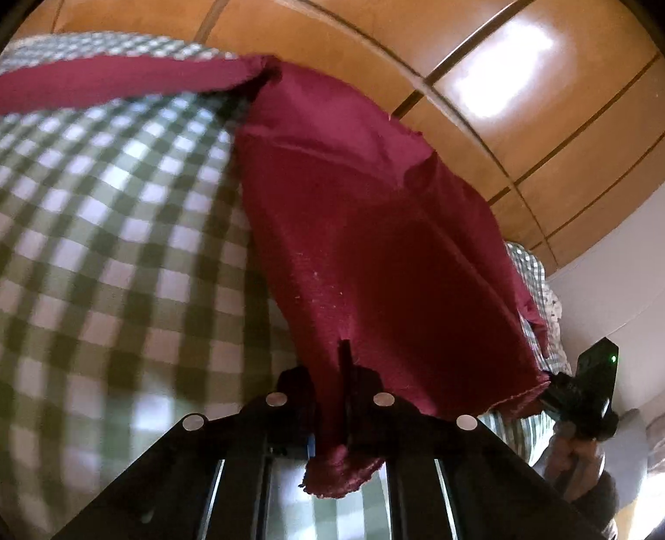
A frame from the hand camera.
What distance is the surface at (371, 216) from the camera at, in metres?
Answer: about 0.196 m
Can you see whether the surface at (214, 220) or the surface at (165, 394) is farther from the camera?
Answer: the surface at (214, 220)
I'm wondering how far the surface at (371, 216) is from the surface at (333, 338). (Unit: metres)
Answer: about 0.113 m
i need the depth for the surface at (333, 338)
(Unit: metres)
Answer: about 0.111 m
